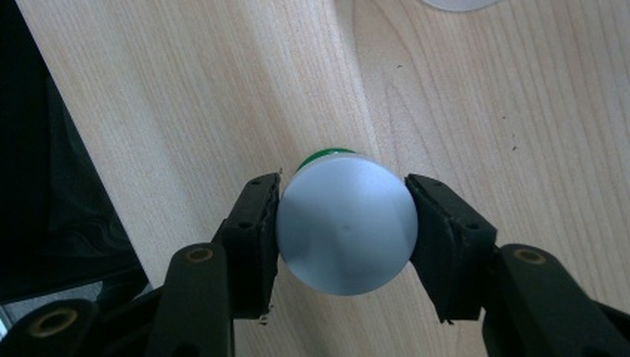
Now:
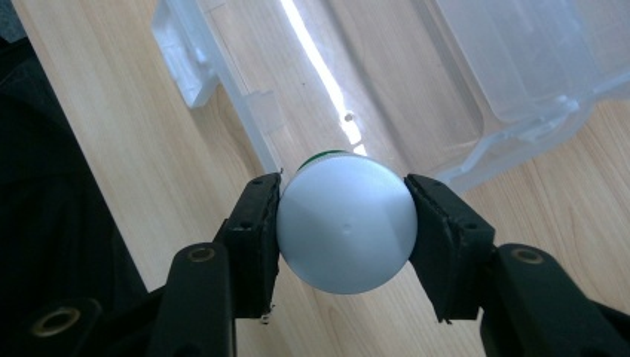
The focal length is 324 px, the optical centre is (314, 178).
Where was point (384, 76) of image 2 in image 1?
out of view
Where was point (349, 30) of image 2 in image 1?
out of view
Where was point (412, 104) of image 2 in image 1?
out of view
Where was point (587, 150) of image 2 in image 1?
out of view
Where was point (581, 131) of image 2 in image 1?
out of view
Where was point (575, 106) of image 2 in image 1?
out of view
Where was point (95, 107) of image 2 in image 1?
out of view
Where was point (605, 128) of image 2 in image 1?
out of view
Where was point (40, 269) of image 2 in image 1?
out of view
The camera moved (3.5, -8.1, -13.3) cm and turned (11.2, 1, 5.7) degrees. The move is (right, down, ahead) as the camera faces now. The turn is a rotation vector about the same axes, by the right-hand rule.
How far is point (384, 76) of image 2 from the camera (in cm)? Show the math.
Match in image 1: out of view, so can't triangulate
Depth by eye ≈ 28.5 cm
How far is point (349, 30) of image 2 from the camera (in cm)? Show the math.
Match in image 1: out of view, so can't triangulate
Depth by eye ≈ 28.6 cm
